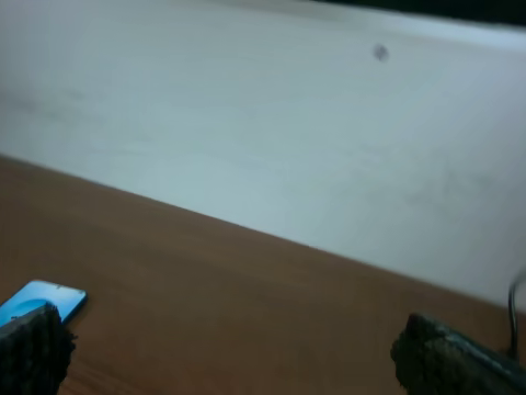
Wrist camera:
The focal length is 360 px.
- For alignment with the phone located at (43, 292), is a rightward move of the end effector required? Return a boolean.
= False
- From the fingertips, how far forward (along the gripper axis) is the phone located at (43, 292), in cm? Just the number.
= 25.4
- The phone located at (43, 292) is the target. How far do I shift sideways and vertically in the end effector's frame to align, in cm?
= 22.5 left; 20.1 down
